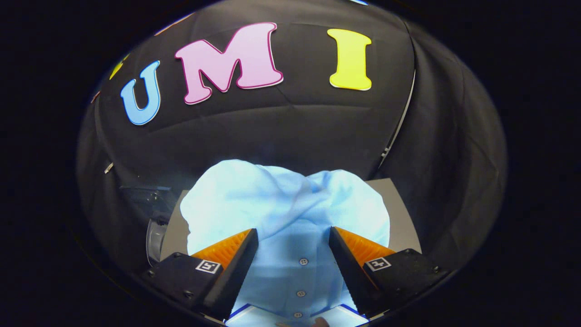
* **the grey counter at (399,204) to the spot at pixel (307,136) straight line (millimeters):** 413
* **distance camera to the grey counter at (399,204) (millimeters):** 174
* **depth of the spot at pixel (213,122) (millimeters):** 443
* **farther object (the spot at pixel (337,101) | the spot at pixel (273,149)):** spot at pixel (273,149)
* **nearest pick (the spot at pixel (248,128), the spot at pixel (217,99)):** spot at pixel (217,99)
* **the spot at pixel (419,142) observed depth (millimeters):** 420
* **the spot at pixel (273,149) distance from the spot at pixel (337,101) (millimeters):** 306
